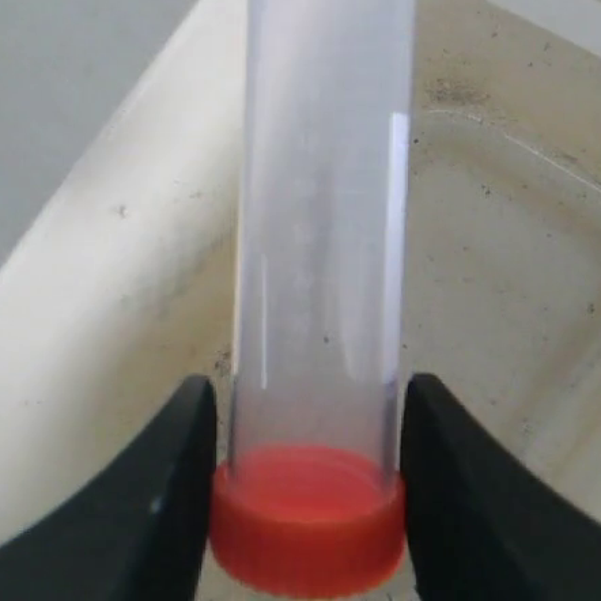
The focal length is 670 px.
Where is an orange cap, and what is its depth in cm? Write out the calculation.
Location: (310, 521)
Edges: (211, 521), (404, 521)
Size in pixels = 404 − 211 = 193 px
True size ≈ 3.0 cm
Depth = focal length × true size / size in pixels = 670 × 3.0 / 193 = 10.4 cm
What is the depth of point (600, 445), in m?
0.271
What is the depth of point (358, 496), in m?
0.102
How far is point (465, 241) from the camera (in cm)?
30.6
